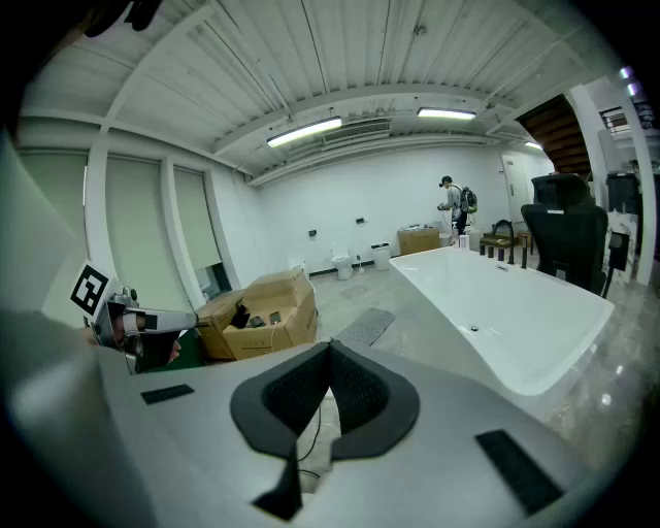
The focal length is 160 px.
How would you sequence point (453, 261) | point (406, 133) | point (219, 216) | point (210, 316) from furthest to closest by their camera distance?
point (406, 133)
point (219, 216)
point (210, 316)
point (453, 261)

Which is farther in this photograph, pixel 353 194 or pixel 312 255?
pixel 312 255

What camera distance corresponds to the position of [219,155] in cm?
185.3

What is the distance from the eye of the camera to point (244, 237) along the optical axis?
104.45 inches

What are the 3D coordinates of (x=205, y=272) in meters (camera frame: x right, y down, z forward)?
(-1.863, 0.116, 1.991)

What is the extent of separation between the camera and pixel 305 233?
11.221 ft

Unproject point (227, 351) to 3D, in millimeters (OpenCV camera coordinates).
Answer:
(-896, 757, 1126)

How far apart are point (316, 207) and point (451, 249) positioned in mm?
2722

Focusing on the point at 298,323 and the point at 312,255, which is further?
the point at 312,255

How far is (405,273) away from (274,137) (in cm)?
245.0

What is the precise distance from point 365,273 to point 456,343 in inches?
98.22

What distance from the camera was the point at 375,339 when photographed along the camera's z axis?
3.942ft

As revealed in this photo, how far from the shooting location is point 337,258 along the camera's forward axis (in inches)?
114.86

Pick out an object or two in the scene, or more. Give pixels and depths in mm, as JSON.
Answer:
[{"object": "grey mat", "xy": [366, 326], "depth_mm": 1418}]

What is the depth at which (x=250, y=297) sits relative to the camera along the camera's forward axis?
1.322 metres

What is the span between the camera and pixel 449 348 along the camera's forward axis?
0.479 metres

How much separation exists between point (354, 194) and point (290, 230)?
5.303 ft

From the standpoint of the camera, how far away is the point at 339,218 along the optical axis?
3273 millimetres
